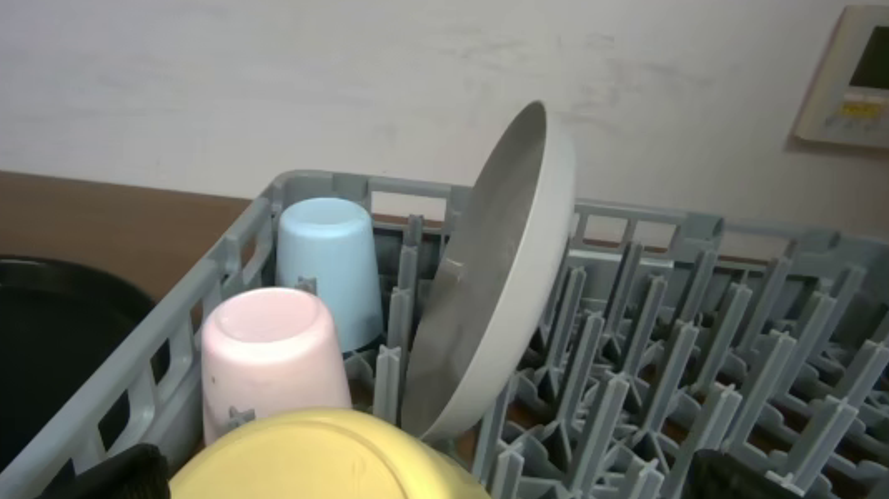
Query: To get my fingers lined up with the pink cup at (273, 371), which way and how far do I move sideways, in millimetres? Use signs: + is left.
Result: +62
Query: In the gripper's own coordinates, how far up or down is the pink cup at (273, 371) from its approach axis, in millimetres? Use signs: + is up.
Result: -58
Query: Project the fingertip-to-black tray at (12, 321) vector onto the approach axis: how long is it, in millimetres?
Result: 265
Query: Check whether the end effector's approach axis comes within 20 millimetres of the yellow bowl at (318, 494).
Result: No.
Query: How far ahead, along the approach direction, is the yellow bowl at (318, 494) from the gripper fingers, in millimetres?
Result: 35
